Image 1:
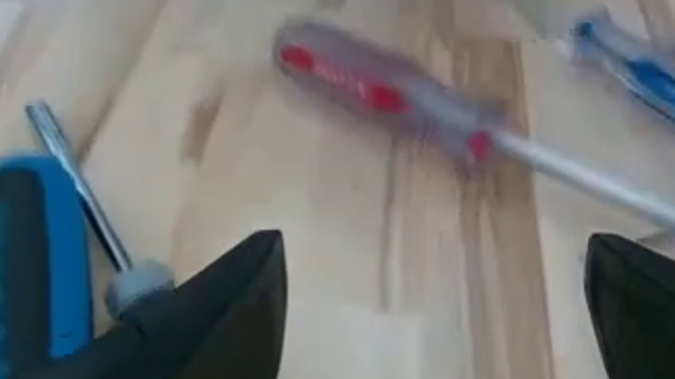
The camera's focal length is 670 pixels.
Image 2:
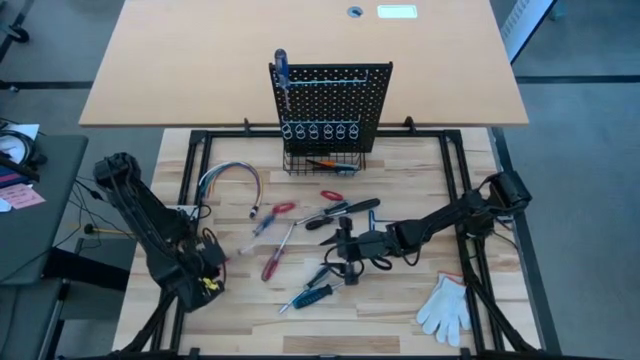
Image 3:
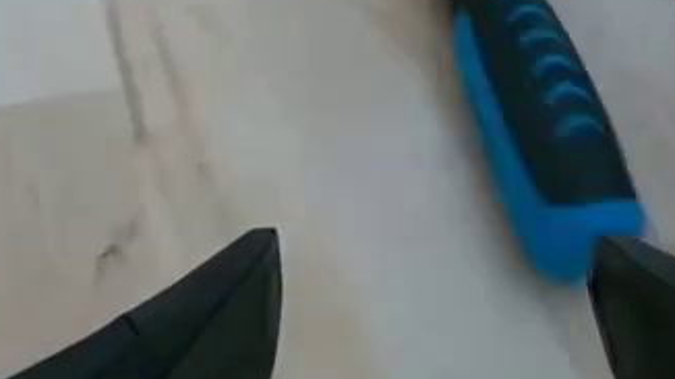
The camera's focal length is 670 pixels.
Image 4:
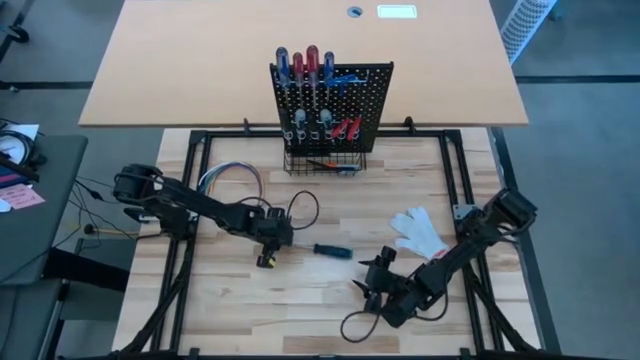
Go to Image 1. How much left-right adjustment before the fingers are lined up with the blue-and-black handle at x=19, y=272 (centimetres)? left: 11.2 cm
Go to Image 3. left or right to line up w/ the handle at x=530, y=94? right
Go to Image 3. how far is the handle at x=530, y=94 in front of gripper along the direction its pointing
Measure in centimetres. 7.9 cm
